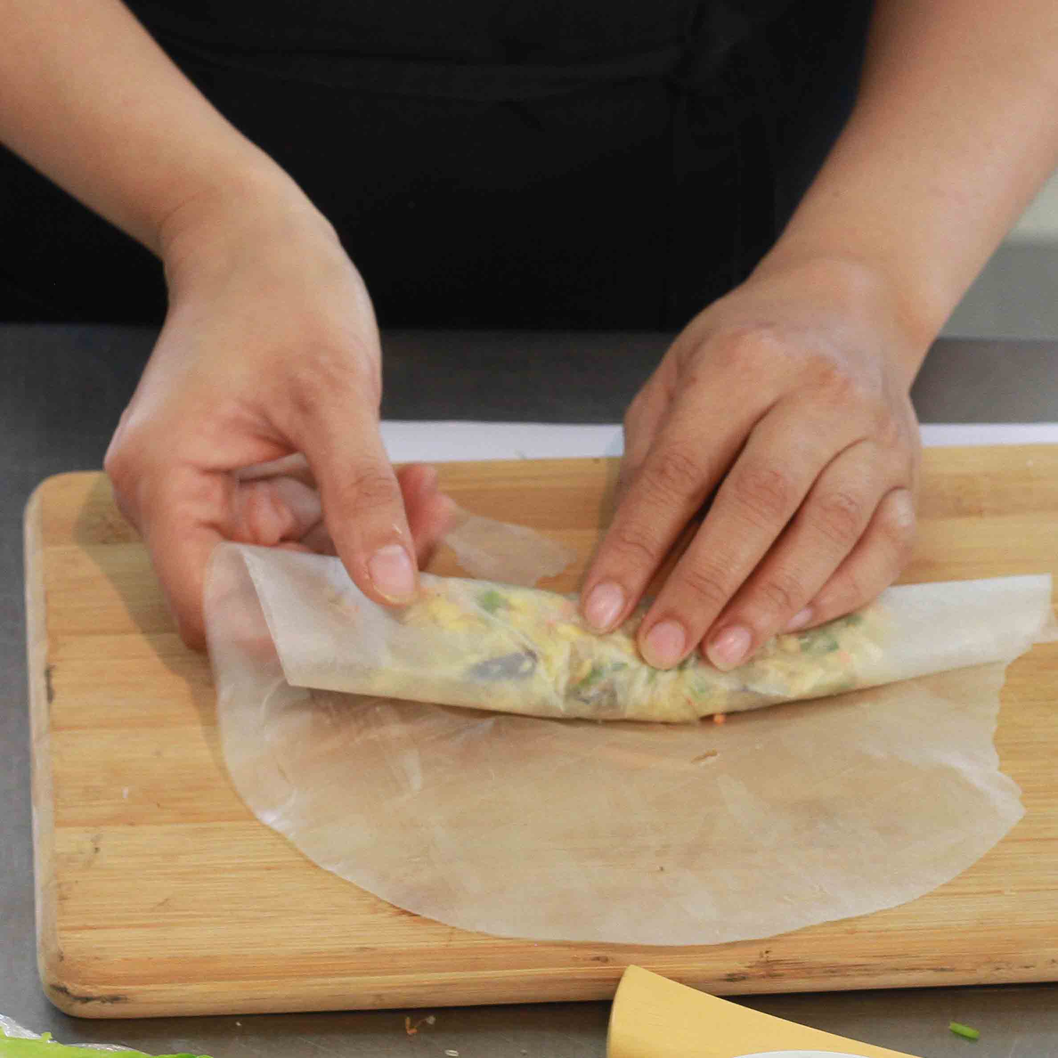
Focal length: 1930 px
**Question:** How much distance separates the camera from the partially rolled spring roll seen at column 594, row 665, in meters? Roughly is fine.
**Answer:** 0.55 meters

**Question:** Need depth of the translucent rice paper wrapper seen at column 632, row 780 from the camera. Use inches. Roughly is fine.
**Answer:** 21 inches

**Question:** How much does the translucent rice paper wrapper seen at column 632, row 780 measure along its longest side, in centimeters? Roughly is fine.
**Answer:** 21 centimeters

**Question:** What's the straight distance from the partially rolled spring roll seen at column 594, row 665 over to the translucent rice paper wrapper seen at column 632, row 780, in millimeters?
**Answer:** 39 millimeters

